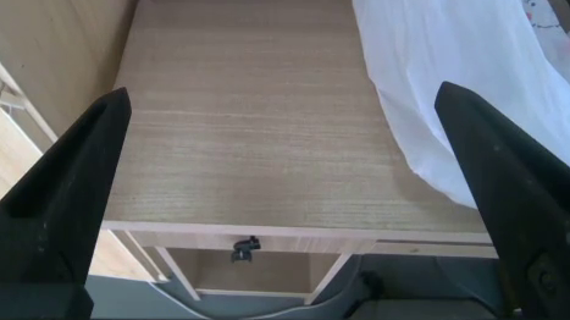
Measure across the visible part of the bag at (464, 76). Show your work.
True size: about 21.9 cm
Endpoints: (386, 118), (557, 28)
Size in the image = sqrt((557 - 386)^2 + (118 - 28)^2) = 193 px
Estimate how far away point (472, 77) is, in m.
0.35
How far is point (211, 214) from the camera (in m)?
0.39
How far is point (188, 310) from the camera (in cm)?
99.5
